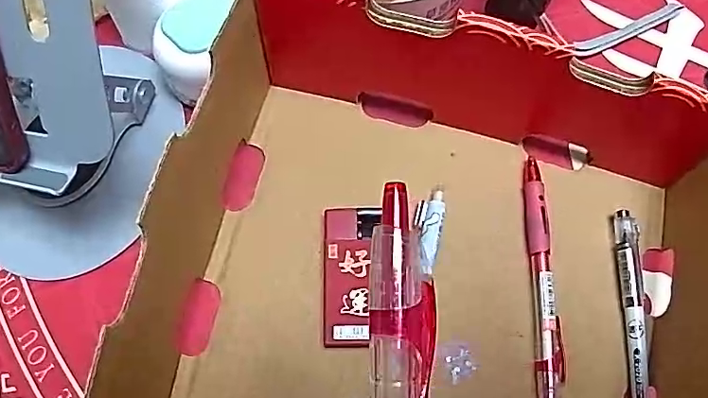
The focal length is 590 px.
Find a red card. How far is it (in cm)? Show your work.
Location: (348, 282)
Endpoints: (351, 207), (351, 348)
Size in the image = 348 − 207 = 141 px
Physical size ≈ 7.0 cm
Depth = focal length × physical size / size in the image = 590 × 7.0 / 141 = 29.3 cm
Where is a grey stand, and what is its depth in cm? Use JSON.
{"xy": [61, 10], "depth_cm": 16.4}
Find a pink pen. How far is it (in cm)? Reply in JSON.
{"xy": [540, 282], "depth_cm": 29.1}
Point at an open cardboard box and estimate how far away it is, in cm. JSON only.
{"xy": [461, 28], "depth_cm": 24.1}
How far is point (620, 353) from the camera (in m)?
0.29
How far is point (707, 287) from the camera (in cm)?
25.5
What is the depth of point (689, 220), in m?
0.28
